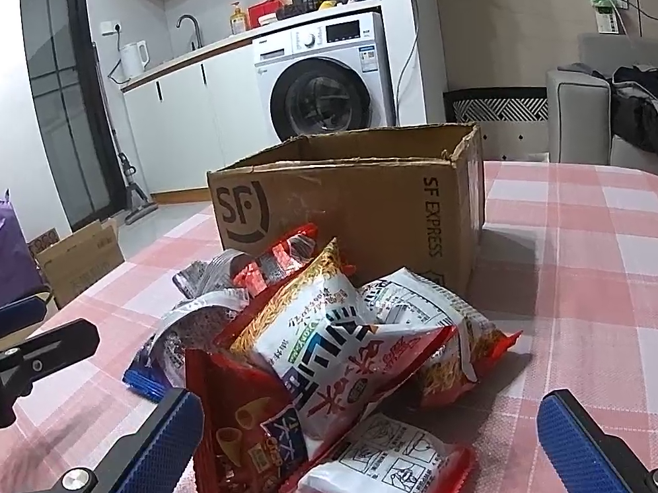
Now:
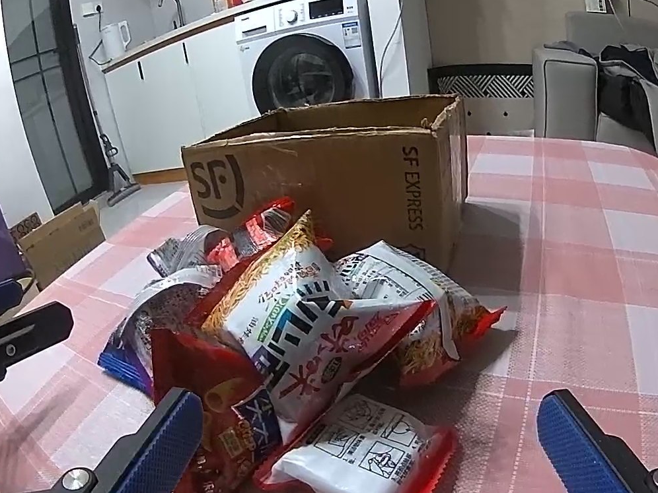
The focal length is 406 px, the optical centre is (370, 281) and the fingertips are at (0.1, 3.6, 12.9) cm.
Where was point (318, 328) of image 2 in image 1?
[346, 351]
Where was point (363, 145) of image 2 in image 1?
[385, 175]
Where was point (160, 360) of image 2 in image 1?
[194, 380]
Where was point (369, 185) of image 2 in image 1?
[391, 214]
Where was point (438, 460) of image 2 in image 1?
[456, 477]
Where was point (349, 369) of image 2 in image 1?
[373, 390]
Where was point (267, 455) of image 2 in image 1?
[293, 471]
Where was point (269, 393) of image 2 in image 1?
[297, 411]
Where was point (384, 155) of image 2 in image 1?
[405, 185]
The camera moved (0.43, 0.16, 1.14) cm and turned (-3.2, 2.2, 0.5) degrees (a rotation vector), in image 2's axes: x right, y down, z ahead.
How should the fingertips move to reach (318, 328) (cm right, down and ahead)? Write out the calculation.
In image 1: (346, 351)
Lens distortion: small
With the camera's turn undone = (346, 351) rotated by (3.2, -2.2, -0.5) degrees = (331, 328)
Parallax in x = 331 - 318 = 13 px
Pixels from centre = 331 - 370 = -39 px
Depth = (focal length · move right - pixels from centre · move ahead) / parallax = (406 · 0.43 - (-39) · 1.14) / 13 = (174.58 - (-44.46)) / 13 = 219.04 / 13 = 16.8 cm
Right of the camera = (x - centre x) · depth / focal length = (318 - 370) · 16.8 / 406 = -2.2 cm
Down from the camera = (y - centre y) · depth / focal length = (328 - 281) · 16.8 / 406 = 1.9 cm
Offset = (right, down, depth) - fingertips = (-2.2, 1.9, 16.8) - (0.1, 3.6, 12.9) = (-2.3, -1.7, 3.9) cm
Between the fingers? no
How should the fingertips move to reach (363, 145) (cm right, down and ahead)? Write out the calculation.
In image 1: (385, 175)
Lens distortion: small
With the camera's turn undone = (385, 175) rotated by (3.2, -2.2, -0.5) degrees = (368, 150)
Parallax in x = 368 - 363 = 5 px, too small to triangulate
Depth ≈ 25.5 cm
Right of the camera ≈ -0.5 cm
Down from the camera ≈ -8.9 cm
Offset = (right, down, depth) - fingertips = (-0.5, -8.9, 25.5) - (0.1, 3.6, 12.9) = (-0.6, -12.5, 12.6) cm
Between the fingers? no
